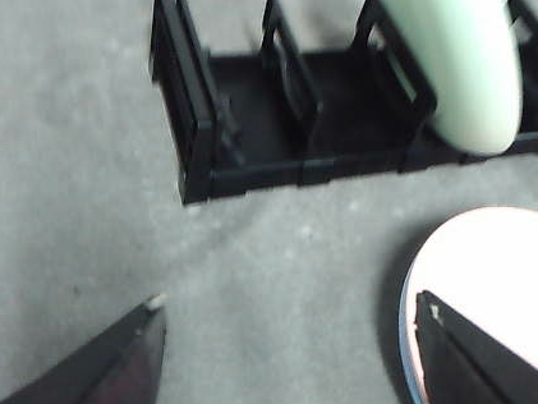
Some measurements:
**Question:** Does the TCP fall short of the pink plate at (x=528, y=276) after 18 cm along its heading?
A. Yes
B. No
**Answer:** A.

**Question:** What is the lateral distance, with direction, from the gripper tips to the pink plate?
A. 16.0 cm to the right
B. 16.0 cm to the left
**Answer:** A.

**Question:** Is the black rack at (x=272, y=116) found on the right side of the jaws from the camera's view?
A. No
B. Yes
**Answer:** A.

**Question:** How far into the scene is the black rack at (x=272, y=116), counting from the camera?
A. 42.5 cm
B. 24.0 cm
C. 13.6 cm
D. 75.1 cm
**Answer:** A.

